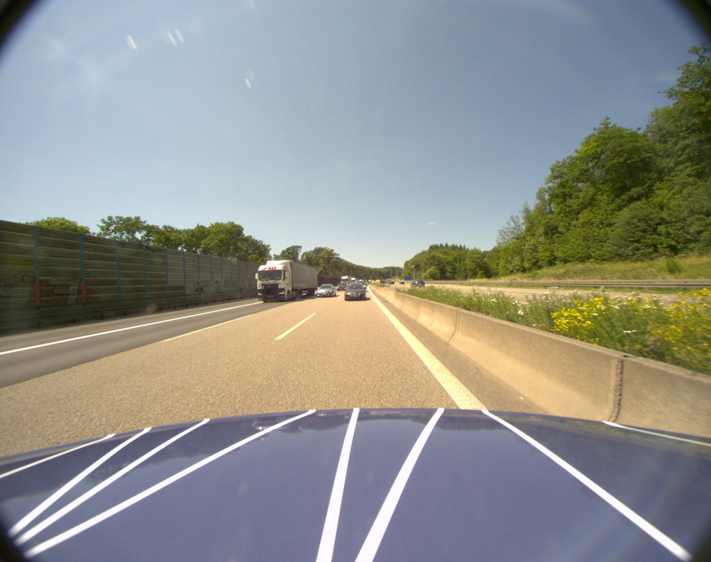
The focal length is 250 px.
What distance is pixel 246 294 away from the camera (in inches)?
1196

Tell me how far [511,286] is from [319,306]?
94.8ft

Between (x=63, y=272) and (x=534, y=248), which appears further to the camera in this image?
(x=534, y=248)

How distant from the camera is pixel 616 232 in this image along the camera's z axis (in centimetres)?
2693

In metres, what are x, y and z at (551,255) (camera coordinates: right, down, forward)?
(28.63, -4.11, 36.74)

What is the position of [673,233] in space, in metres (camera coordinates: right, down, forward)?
(28.13, -4.48, 22.19)

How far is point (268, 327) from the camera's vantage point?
975cm

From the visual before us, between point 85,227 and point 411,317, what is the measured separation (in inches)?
2742

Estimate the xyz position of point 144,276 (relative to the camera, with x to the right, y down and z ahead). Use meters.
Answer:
(-15.38, -0.54, 18.06)

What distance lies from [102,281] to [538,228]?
6204cm

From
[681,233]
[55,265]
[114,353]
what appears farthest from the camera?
[681,233]

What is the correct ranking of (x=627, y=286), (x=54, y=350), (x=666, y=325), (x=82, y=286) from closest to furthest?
1. (x=666, y=325)
2. (x=54, y=350)
3. (x=82, y=286)
4. (x=627, y=286)

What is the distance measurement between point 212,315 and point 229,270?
1712 cm

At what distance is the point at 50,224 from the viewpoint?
44974mm

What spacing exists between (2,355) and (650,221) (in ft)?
142

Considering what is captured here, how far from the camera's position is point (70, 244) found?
13556mm

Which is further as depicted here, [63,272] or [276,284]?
[276,284]

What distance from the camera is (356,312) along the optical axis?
13276 millimetres

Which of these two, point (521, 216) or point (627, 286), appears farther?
point (521, 216)

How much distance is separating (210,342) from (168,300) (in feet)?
47.8

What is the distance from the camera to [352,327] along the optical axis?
9198 mm

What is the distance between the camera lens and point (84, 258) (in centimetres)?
1427

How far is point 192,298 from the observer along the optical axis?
835 inches
